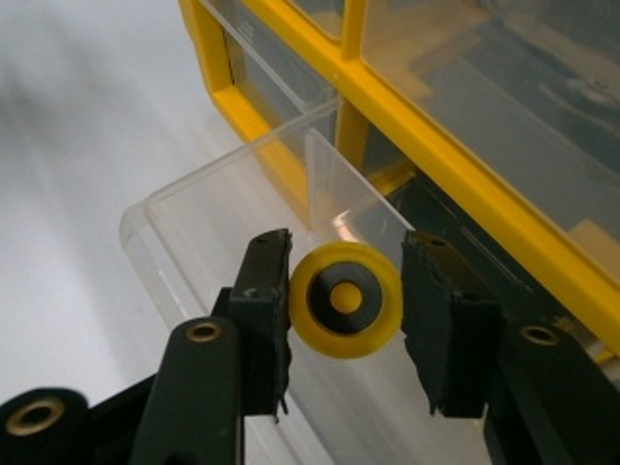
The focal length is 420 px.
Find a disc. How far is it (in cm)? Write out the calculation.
Position in the image: (345, 281)
Edges: (345, 243), (345, 357)
Size in the image = 357 - 243 = 114 px
Real size ≈ 2.4 cm
Distance = focal length * real size / size in the image = 420 * 2.4 / 114 = 8.8 cm
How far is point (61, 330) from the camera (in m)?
0.23
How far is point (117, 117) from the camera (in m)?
0.31
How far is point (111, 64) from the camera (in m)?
0.34
